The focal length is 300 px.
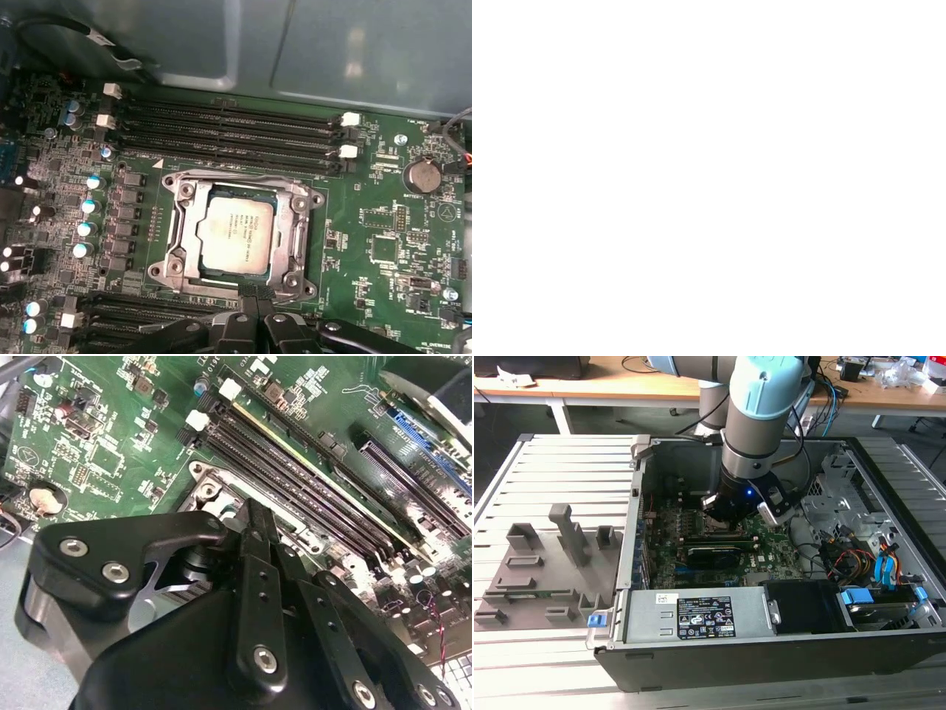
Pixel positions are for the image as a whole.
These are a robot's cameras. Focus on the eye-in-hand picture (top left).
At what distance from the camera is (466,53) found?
0.136 metres

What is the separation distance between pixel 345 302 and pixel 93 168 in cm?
18.1

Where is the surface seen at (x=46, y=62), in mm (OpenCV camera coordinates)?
(-114, -69, 182)

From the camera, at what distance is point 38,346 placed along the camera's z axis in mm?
177

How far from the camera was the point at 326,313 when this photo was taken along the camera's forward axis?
0.182 meters

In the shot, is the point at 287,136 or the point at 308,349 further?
the point at 287,136

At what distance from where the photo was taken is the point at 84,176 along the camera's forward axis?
0.195m

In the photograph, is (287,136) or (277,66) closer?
(277,66)

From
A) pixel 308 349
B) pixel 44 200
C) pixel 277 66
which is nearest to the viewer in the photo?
pixel 308 349

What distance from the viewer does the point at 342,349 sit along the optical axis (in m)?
0.101

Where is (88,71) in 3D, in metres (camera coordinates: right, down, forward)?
(-0.098, -0.070, 0.200)

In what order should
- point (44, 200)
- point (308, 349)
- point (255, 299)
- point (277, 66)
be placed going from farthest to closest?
point (44, 200) > point (277, 66) > point (255, 299) > point (308, 349)

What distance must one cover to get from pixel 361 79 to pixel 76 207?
0.190 meters

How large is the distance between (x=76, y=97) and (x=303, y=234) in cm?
17.6

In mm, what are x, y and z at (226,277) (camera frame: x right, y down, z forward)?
(-6, 61, 183)

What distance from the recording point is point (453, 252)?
0.621 feet

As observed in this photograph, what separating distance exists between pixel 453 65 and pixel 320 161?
0.084 metres

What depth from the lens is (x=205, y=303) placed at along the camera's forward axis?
0.181m

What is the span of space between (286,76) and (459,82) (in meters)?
0.092

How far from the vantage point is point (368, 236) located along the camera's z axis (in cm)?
19.0

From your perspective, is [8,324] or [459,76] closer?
[459,76]

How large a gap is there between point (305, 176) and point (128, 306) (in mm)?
136

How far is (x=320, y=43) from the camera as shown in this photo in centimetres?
14.3
